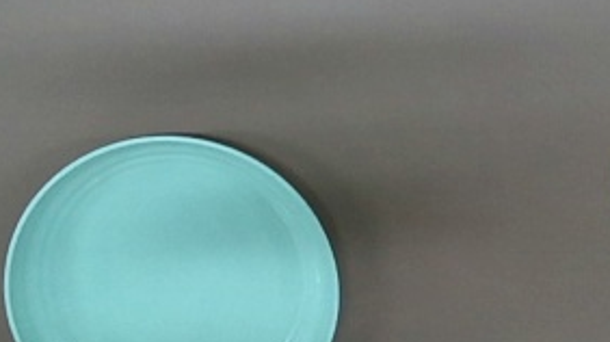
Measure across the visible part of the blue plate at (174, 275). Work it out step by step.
True size ≈ 19.7 cm
Edges: (5, 290), (338, 290)
Size in pixels = 338 - 5 = 333 px
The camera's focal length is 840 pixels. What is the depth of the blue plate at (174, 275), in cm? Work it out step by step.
Distance from the camera = focal length * true size / size in pixels = 840 * 19.7 / 333 = 49.7 cm
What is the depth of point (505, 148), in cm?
51.2
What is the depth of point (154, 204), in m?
0.503
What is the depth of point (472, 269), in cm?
52.8
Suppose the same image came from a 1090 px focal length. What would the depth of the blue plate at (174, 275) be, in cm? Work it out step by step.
Distance from the camera = focal length * true size / size in pixels = 1090 * 19.7 / 333 = 64.5 cm
